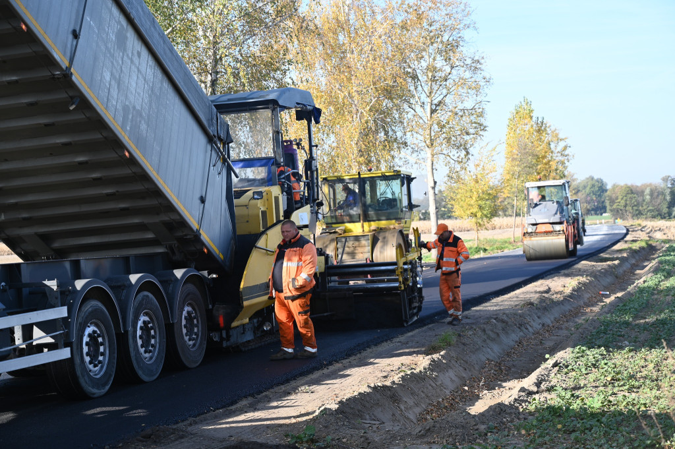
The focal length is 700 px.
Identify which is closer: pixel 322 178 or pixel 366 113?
pixel 322 178

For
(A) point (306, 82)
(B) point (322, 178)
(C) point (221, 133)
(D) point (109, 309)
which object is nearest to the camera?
(D) point (109, 309)

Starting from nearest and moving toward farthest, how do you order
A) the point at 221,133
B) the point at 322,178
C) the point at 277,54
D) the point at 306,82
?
the point at 221,133
the point at 322,178
the point at 277,54
the point at 306,82

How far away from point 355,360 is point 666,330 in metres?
4.51

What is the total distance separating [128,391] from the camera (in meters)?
7.45

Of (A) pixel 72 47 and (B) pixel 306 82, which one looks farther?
(B) pixel 306 82

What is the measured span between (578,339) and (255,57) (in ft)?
40.3

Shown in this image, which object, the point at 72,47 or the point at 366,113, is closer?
the point at 72,47

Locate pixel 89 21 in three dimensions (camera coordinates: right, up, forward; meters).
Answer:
(-2.13, 1.74, 6.02)

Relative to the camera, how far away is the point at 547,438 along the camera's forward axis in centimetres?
571

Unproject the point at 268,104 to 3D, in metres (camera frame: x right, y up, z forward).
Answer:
(-0.99, 1.73, 10.12)

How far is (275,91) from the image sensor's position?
10234 millimetres

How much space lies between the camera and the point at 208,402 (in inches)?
267

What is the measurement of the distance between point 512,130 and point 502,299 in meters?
32.8

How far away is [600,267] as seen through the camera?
23219 mm

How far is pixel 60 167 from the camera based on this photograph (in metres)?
7.05

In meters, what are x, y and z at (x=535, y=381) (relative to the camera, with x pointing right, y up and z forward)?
(2.23, -1.77, 7.90)

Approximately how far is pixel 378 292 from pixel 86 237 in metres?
4.94

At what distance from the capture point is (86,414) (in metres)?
6.43

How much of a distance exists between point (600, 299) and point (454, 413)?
40.7ft

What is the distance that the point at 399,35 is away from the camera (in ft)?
86.5

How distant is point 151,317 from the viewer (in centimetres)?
802

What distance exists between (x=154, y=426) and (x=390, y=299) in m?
6.32
